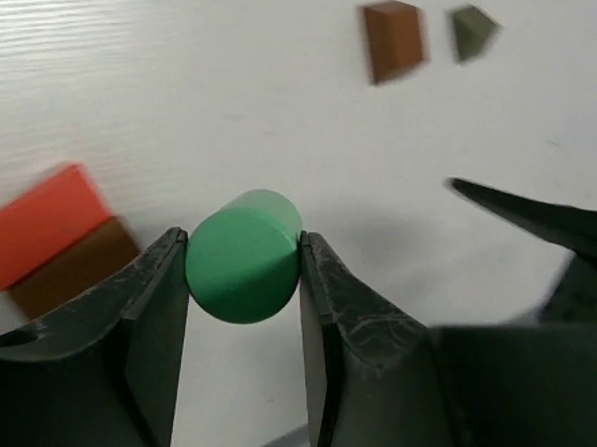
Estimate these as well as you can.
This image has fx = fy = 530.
Determine whether the green block at 473,29 is wider than 2 centimetres. True or false?
true
Say which is nearer to the lens: the brown block at 95,258 or the green block at 473,29. Tell me briefly.
The brown block.
